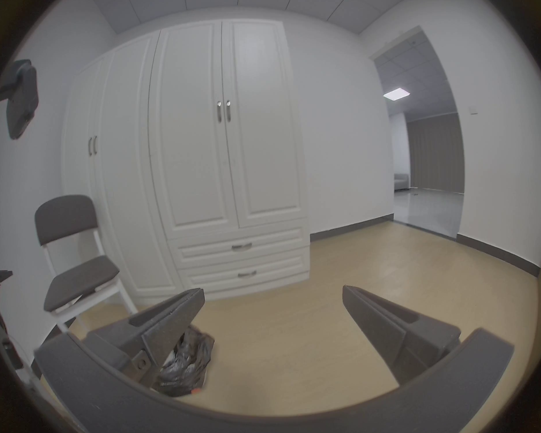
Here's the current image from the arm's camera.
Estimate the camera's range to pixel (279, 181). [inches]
approx. 30.2in
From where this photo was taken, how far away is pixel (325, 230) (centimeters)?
approx. 157.2cm
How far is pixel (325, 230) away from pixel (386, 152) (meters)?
approx. 1.351m
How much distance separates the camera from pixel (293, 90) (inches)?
approx. 26.2in
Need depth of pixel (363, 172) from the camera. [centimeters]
approx. 152.5cm
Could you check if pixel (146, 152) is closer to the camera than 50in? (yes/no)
yes
